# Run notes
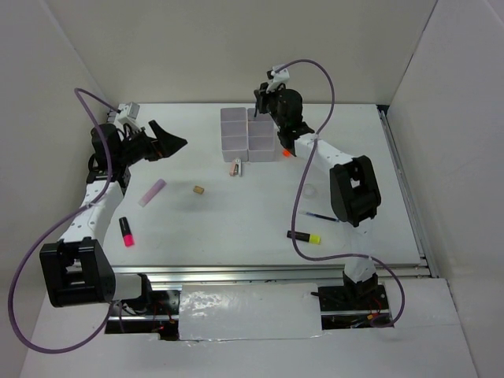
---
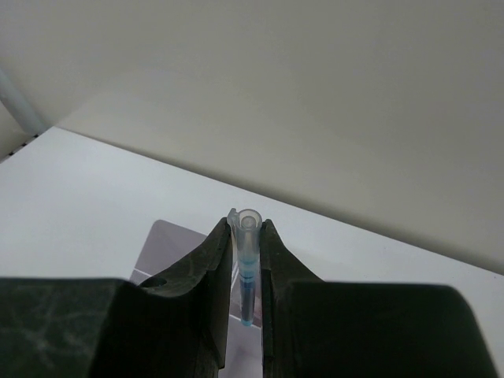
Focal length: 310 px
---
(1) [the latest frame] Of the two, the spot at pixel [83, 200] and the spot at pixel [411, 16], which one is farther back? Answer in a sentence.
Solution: The spot at pixel [83, 200] is the more distant one.
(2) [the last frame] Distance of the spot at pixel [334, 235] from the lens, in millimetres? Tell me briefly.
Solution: 432 mm, roughly.
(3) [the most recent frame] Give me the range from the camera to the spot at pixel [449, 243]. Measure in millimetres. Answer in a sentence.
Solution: Its depth is about 396 mm.
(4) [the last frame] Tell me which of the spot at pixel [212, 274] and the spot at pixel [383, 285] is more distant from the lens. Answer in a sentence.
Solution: The spot at pixel [212, 274] is further.
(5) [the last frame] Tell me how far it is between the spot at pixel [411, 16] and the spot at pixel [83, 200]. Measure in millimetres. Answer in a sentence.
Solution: The distance is about 502 mm.
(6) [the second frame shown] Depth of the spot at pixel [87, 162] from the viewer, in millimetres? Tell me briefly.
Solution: 556 mm or so.
